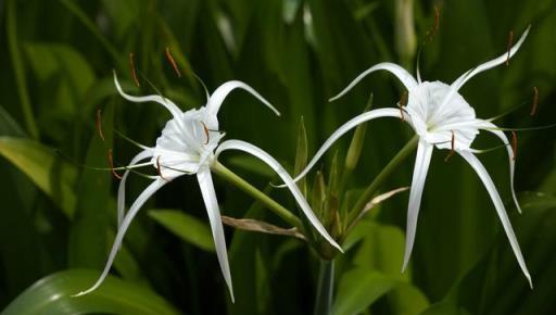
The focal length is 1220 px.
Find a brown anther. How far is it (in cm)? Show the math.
Position in the image: (509, 46)
Edges: (507, 65), (512, 30)
Span in pixels = √((512 - 507)² + (65 - 30)²) = 35 px
Real span ≈ 1.9 cm
Depth = focal length · real span / span in pixels = 1220 · 1.9 / 35 = 66.2 cm
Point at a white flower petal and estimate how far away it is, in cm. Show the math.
Position in the image: (498, 209)
Edges: (469, 152), (532, 286)
Span in pixels = √((532 - 469)² + (286 - 152)²) = 148 px
Real span ≈ 7.8 cm
Depth = focal length · real span / span in pixels = 1220 · 7.8 / 148 = 64.3 cm
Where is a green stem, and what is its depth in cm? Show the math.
Position in the image: (256, 194)
Edges: (213, 164), (302, 226)
Span in pixels = √((302 - 213)² + (226 - 164)²) = 108 px
Real span ≈ 6.0 cm
Depth = focal length · real span / span in pixels = 1220 · 6.0 / 108 = 67.8 cm
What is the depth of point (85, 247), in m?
0.90
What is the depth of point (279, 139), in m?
0.97
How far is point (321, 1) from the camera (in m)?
1.01
